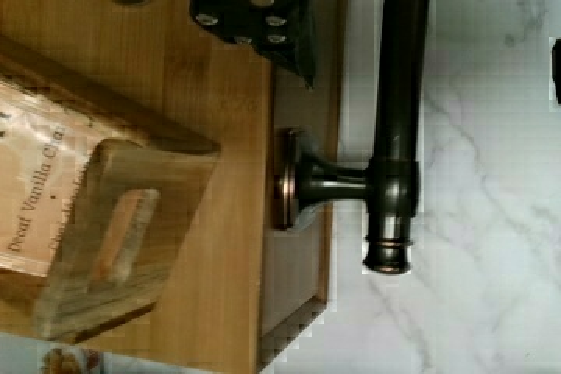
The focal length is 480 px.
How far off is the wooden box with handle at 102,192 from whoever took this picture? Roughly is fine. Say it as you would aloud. one hundred forty-eight millimetres
